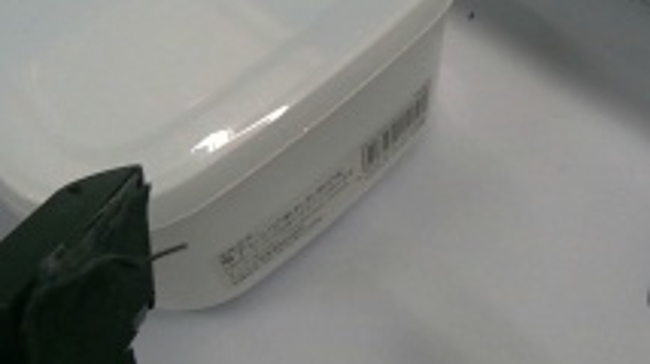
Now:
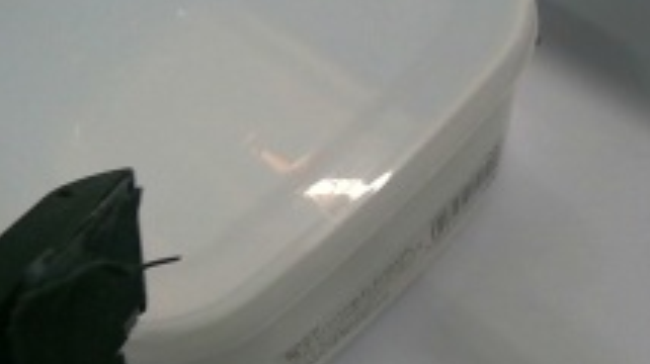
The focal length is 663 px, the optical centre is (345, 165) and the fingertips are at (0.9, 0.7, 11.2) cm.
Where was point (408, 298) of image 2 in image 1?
[341, 228]
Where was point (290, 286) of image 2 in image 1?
[224, 173]
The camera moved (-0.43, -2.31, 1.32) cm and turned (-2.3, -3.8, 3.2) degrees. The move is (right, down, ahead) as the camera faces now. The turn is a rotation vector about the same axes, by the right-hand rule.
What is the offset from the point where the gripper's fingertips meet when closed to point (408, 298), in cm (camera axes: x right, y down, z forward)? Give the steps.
Match in image 1: (341, 228)
Lens distortion: small
Without the rotation = (341, 228) rotated by (2.3, 3.8, -3.2) degrees = (388, 200)
Disparity in y = 200 - 298 = -98 px
Pixels from centre = 200 - 165 = 35 px
Depth = (focal length * move down - pixels from centre * move ahead) / disparity = (663 * (-2.31) - 35 * 1.32) / (-98) = (-1531.53 - 46.2) / (-98) = -1577.73 / (-98) = 16.1 cm
Right of the camera = (x - centre x) * depth / focal length = (408 - 345) * 16.1 / 663 = 1.5 cm
Down from the camera = (y - centre y) * depth / focal length = (298 - 165) * 16.1 / 663 = 3.2 cm
From the fingertips = (right, down, depth) - fingertips = (1.5, 3.2, 16.1) - (0.9, 0.7, 11.2) = (0.6, 2.5, 4.9) cm
Between the fingers? no
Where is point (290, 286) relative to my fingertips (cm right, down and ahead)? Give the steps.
Match in image 1: (224, 173)
Lens distortion: small
Without the rotation = (224, 173) rotated by (2.3, 3.8, -3.2) degrees = (269, 152)
Disparity in y = 152 - 286 = -134 px
Pixels from centre = 152 - 165 = -13 px
Depth = (focal length * move down - pixels from centre * move ahead) / disparity = (663 * (-2.31) - (-13) * 1.32) / (-134) = (-1531.53 - (-17.16)) / (-134) = -1514.37 / (-134) = 11.3 cm
Right of the camera = (x - centre x) * depth / focal length = (290 - 345) * 11.3 / 663 = -0.9 cm
Down from the camera = (y - centre y) * depth / focal length = (286 - 165) * 11.3 / 663 = 2.1 cm
From the fingertips = (right, down, depth) - fingertips = (-0.9, 2.1, 11.3) - (0.9, 0.7, 11.2) = (-1.8, 1.4, 0.1) cm
Between the fingers? maybe
